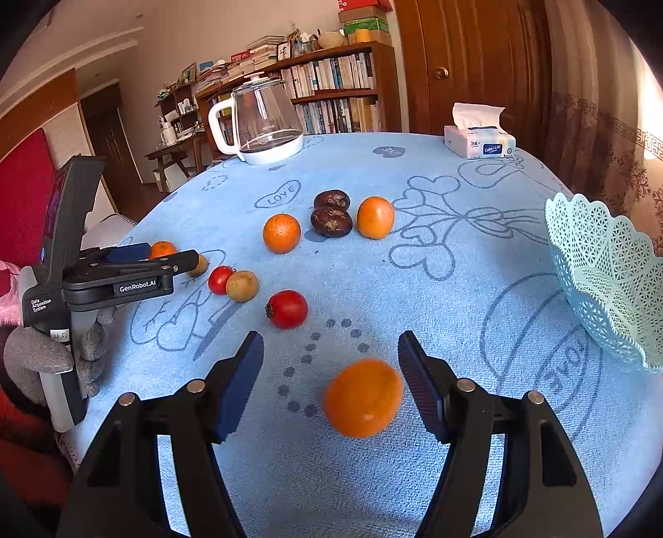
Please tell me the depth of the orange seen at [363, 398] as seen from the camera. 10.6 cm
More than 8 cm between the camera and the blue towel cloth seen at [456, 290]? yes
Estimate how far from the lens the white handle seen at [215, 127] is. 47.1 cm
Determine whether the tissue box seen at [479, 141] is located at a distance greater than 63 cm from the camera. no
What depth does the camera see the surface at [377, 342] at? 16.6 cm
Work out whether the surface at [274, 271] or the surface at [262, 305] is the more distant one. the surface at [274, 271]
Tell me which of the surface at [529, 152] and the surface at [170, 224] sits nearer to the lens. the surface at [170, 224]
